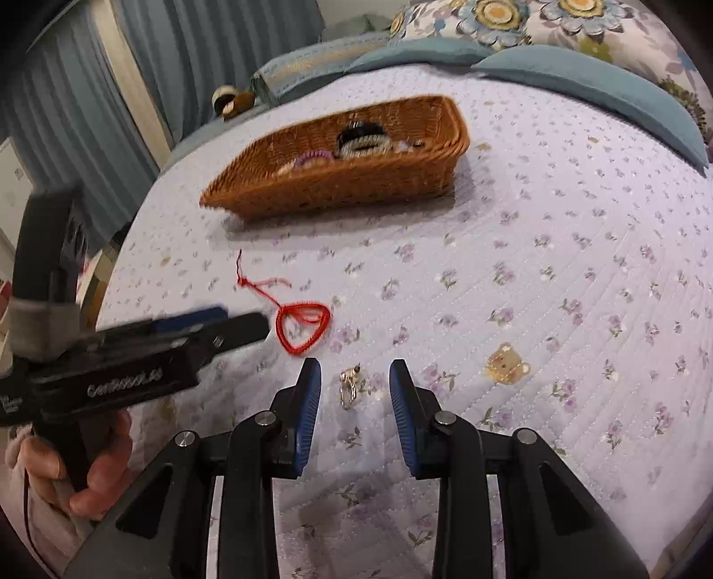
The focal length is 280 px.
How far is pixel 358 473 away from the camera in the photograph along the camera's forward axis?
0.359 ft

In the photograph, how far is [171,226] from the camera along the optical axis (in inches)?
15.07

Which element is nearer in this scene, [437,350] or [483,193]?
[437,350]

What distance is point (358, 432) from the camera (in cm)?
12.4

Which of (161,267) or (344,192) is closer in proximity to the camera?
(344,192)

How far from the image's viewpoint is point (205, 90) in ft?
4.855

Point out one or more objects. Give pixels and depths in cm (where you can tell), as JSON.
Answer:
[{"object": "gold bear-shaped clip", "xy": [506, 363], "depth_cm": 12.3}, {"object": "small silver earring", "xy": [349, 388], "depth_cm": 14.2}, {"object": "bracelet", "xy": [303, 328]}]

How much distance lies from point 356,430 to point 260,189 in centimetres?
20.8

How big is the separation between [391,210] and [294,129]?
22.6 centimetres

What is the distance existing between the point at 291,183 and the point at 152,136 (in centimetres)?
224.0

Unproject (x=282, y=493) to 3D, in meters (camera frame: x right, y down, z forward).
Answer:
(-0.036, 0.099, 0.107)

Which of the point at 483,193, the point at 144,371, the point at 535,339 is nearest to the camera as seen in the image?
the point at 144,371

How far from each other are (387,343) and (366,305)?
3.3cm

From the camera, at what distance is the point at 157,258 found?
31.7 centimetres

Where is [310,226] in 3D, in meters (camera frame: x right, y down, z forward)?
(-0.043, -0.068, 0.259)

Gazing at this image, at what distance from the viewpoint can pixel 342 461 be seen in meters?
0.115

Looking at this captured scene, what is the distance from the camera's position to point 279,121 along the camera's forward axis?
2.140 ft

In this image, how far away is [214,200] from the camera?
24.7 centimetres
